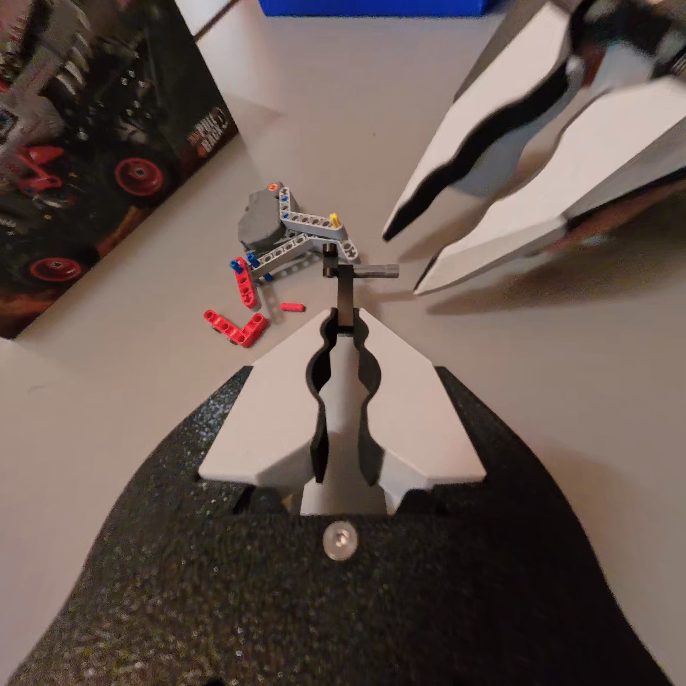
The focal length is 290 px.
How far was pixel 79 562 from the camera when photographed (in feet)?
0.50

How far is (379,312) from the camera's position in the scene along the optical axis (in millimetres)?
176

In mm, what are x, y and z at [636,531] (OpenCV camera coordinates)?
(118, 76, 116)

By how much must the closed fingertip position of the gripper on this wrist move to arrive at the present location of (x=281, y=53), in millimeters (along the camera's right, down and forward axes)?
(-68, -303, 163)

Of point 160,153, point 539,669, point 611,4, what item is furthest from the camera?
point 160,153

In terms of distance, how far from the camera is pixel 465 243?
0.12 metres

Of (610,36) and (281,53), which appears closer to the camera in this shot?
(610,36)

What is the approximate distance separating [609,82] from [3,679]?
38.3 cm

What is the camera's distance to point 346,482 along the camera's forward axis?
14.3cm

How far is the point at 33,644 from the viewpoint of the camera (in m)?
0.14

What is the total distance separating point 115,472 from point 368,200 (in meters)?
0.24

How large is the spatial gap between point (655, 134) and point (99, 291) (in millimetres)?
322

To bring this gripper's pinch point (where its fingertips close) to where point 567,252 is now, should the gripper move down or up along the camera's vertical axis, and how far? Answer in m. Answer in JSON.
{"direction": "up", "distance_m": 0.038}

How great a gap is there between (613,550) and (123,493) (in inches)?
6.75

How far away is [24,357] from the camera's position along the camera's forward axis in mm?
216

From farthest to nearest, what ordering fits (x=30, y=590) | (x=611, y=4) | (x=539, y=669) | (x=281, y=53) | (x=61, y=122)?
(x=281, y=53) → (x=61, y=122) → (x=30, y=590) → (x=611, y=4) → (x=539, y=669)

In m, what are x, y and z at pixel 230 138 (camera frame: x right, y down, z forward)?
(-0.106, -0.193, 0.271)

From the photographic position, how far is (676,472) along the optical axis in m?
0.12

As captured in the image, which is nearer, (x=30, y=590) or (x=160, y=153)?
(x=30, y=590)

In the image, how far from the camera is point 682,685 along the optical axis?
99 millimetres

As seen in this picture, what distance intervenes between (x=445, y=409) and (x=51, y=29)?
28.9cm

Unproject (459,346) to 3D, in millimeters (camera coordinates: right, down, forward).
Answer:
(64, 2, 158)

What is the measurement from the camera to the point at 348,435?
0.15 m

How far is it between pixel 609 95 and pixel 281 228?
15.6 cm

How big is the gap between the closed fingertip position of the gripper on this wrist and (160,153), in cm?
22.0

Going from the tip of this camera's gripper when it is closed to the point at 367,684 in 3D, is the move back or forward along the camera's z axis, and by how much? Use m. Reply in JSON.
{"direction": "back", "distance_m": 0.116}

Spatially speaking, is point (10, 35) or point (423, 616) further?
point (10, 35)
